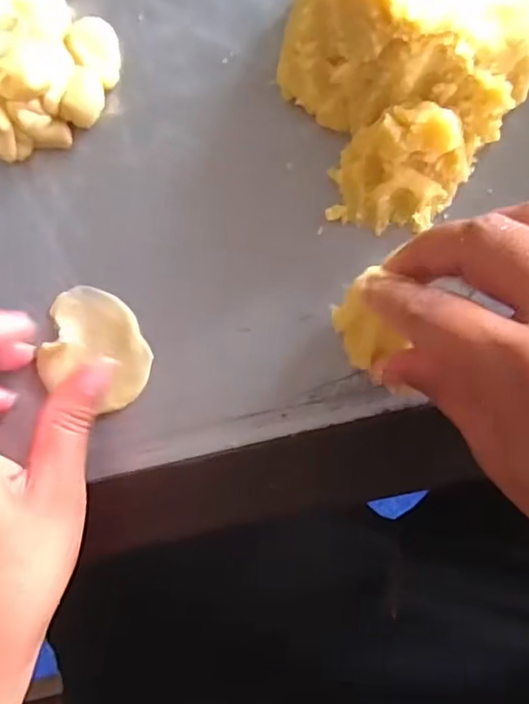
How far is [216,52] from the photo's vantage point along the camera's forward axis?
0.28m

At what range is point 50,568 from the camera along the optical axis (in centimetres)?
24.4

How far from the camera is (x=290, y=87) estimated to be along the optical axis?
0.27 meters

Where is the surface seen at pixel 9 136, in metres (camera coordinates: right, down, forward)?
(-0.112, -0.095, 0.286)

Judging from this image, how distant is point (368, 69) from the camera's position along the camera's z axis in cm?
24.9

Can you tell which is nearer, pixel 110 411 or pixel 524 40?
pixel 524 40

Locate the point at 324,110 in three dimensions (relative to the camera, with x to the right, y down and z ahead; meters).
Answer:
(0.027, -0.105, 0.269)

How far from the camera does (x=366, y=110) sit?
26.0cm

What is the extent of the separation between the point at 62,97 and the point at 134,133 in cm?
3.3

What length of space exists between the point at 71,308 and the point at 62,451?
0.225 feet

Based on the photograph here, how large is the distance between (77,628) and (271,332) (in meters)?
0.28

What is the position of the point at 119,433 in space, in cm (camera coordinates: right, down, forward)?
(-6.7, 3.8, 29.1)

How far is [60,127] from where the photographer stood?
289mm

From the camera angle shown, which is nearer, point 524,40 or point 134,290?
point 524,40

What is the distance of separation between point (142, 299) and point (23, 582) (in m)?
0.13

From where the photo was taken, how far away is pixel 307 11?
9.79 inches

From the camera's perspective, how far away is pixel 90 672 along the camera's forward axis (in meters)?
0.41

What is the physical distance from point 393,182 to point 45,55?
0.16 m

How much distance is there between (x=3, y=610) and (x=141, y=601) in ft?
0.55

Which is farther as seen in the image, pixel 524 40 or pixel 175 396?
pixel 175 396

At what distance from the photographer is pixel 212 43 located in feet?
0.94
